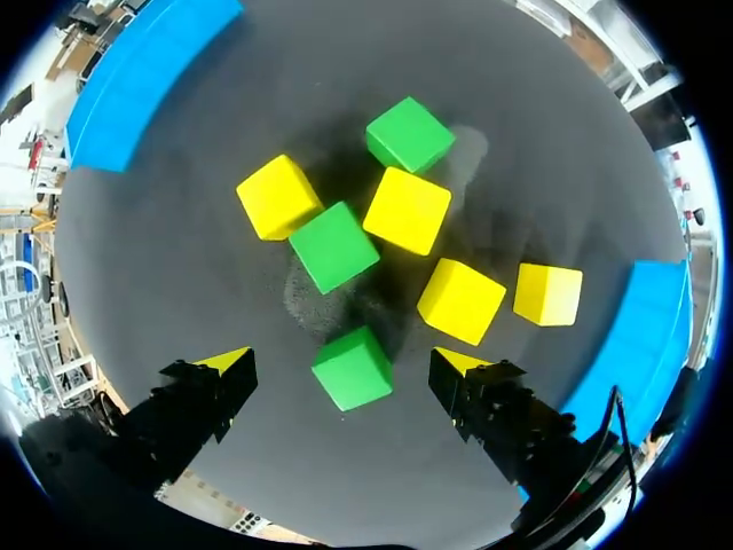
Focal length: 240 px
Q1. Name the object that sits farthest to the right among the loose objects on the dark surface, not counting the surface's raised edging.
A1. It is a yellow block.

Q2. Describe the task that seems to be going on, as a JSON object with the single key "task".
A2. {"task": "picking up or sorting coloured blocks with a gripper"}

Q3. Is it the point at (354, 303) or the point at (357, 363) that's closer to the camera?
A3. The point at (357, 363)

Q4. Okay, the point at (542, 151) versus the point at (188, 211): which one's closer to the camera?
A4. The point at (542, 151)

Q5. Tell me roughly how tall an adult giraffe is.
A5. An adult giraffe is roughly 4.3 to 5.5 metres tall.

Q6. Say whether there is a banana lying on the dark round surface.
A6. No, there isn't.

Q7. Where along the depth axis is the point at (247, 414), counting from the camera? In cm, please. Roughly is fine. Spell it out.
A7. Fifteen centimetres

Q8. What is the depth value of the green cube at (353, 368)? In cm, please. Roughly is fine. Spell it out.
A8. Ten centimetres

